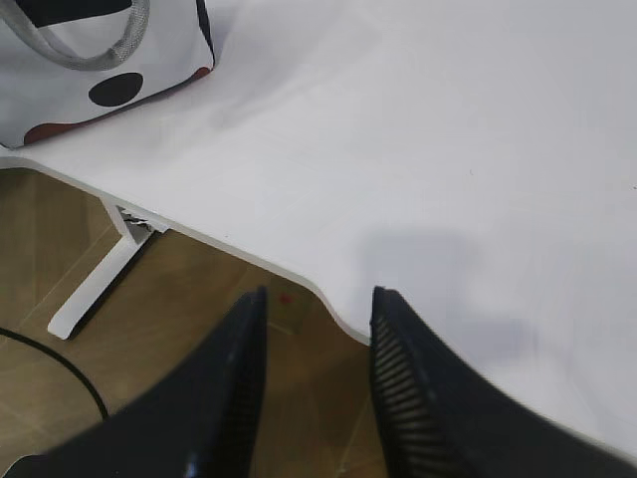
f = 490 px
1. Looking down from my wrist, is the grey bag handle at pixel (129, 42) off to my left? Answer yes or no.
yes
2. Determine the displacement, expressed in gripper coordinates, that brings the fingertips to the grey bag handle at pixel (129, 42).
left: 15.5 centimeters, up: 3.7 centimeters, forward: 35.9 centimeters
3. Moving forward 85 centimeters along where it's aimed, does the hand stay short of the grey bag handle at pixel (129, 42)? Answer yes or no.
no
